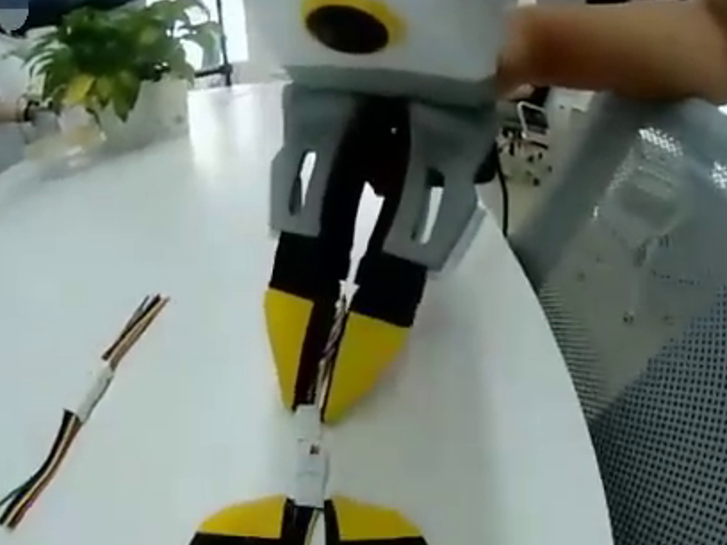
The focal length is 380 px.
Depth reading at the spot at (161,252)? Round it.

26 cm.

what is the distance from camera to the spot at (462,268) minus the distance to the spot at (284,301)
Round it.

11 cm.

How far does the camera sit from the spot at (457,399)? Round it.

16 cm.

How far off is the spot at (214,474) from whoever took this picture? Round it.

12 cm.

How far is the spot at (134,164) located from the spot at (214,474)? Round it.

53 cm.

Please determine how far apart the spot at (171,463) and the spot at (161,252) are. Round it.

18 cm.

